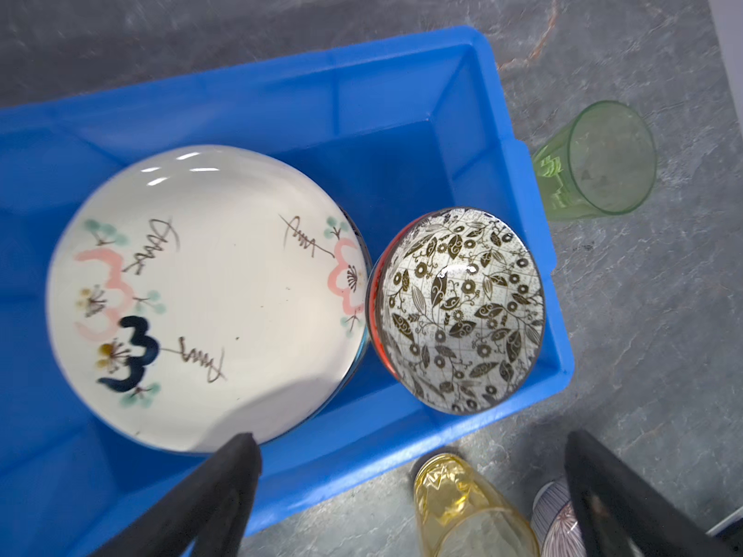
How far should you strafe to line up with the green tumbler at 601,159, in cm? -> right 15.3 centimeters
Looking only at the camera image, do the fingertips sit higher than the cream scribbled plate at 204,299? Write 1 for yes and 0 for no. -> 0
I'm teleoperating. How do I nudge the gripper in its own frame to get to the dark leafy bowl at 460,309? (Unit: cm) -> right 4.5 centimeters, down 4.5 centimeters and forward 14.5 centimeters
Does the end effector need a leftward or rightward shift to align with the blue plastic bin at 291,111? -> left
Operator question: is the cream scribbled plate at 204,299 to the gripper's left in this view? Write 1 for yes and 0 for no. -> 1
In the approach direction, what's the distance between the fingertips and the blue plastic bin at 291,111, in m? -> 0.184 meters
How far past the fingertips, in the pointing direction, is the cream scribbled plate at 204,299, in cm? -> 13.9 centimeters
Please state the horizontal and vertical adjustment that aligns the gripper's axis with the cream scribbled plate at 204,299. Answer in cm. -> left 14.5 centimeters and down 3.1 centimeters
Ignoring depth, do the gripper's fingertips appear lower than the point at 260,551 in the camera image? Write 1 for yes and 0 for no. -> 0
